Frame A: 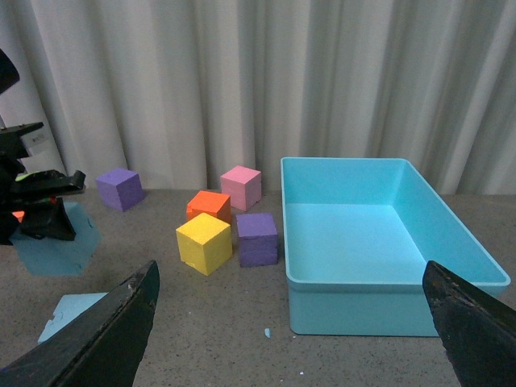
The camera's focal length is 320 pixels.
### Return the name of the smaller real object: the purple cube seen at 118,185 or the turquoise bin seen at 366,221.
purple cube

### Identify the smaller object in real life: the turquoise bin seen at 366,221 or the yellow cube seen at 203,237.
yellow cube

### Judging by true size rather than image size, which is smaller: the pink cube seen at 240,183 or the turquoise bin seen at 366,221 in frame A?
pink cube

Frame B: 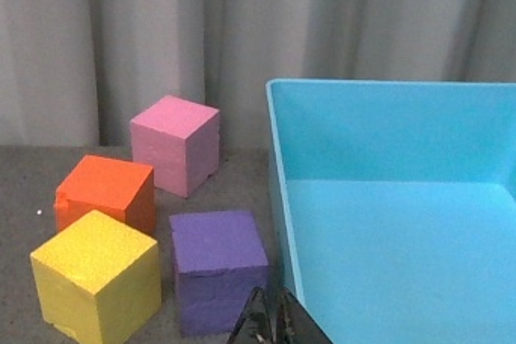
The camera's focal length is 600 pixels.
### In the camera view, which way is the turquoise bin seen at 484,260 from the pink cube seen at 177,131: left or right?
right

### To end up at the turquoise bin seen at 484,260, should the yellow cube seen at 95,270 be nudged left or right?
right

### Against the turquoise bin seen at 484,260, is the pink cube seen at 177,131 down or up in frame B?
up

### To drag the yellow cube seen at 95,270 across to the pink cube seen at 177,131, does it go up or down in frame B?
up

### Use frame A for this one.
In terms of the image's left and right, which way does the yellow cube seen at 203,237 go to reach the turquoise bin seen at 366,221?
right

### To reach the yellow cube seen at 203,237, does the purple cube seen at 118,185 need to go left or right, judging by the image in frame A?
right

